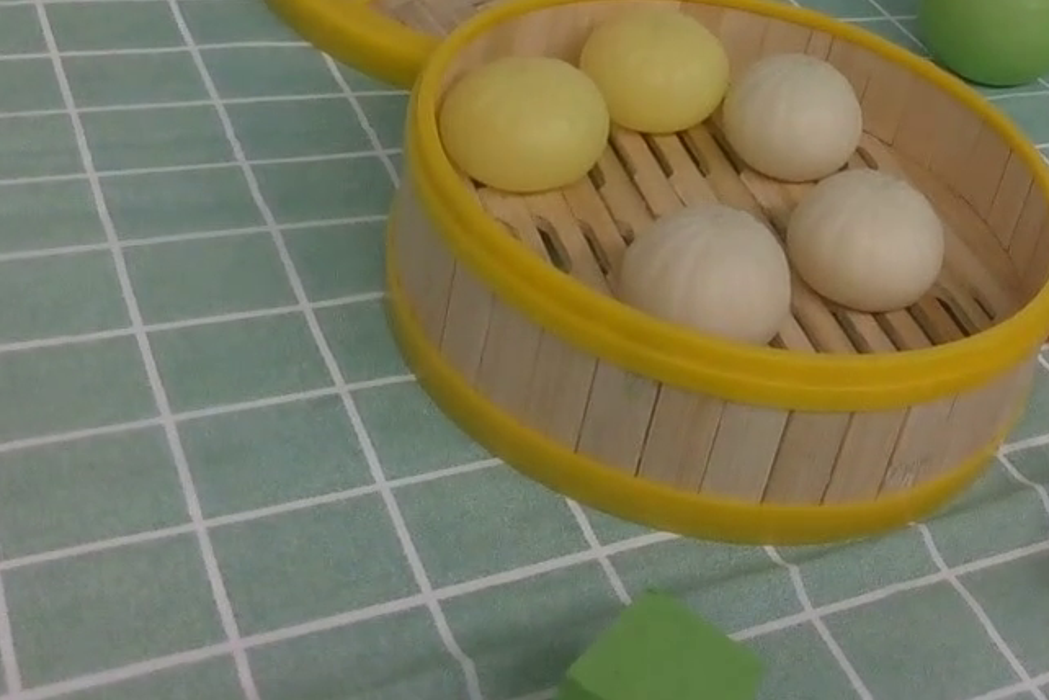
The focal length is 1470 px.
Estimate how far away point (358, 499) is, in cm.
39.5
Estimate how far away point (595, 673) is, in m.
0.329
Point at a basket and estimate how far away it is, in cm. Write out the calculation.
Position in the image: (801, 440)
Endpoints: (406, 179), (1036, 352)
Apparent size = √((1036 - 406)² + (352 - 179)²) = 653 px
Actual size ≈ 19.2 cm
Depth = focal length · actual size / apparent size = 1470 · 19.2 / 653 = 43.2 cm
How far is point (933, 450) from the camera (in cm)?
42.5
